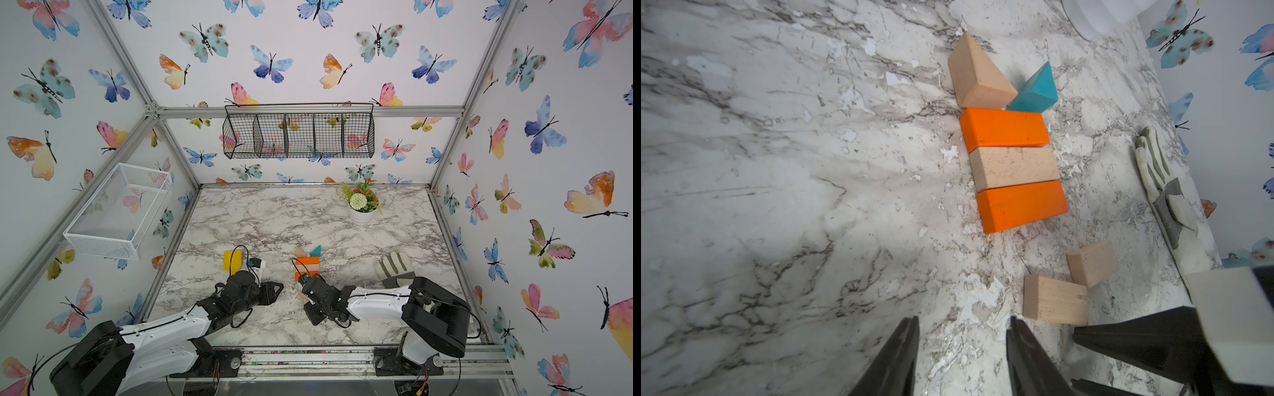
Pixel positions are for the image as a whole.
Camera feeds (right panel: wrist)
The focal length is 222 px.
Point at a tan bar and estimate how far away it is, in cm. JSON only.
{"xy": [1014, 167], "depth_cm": 17.5}
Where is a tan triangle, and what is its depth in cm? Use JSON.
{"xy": [978, 72], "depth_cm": 15.6}
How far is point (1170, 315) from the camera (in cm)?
14.9
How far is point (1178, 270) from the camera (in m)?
0.336
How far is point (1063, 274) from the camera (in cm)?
19.8
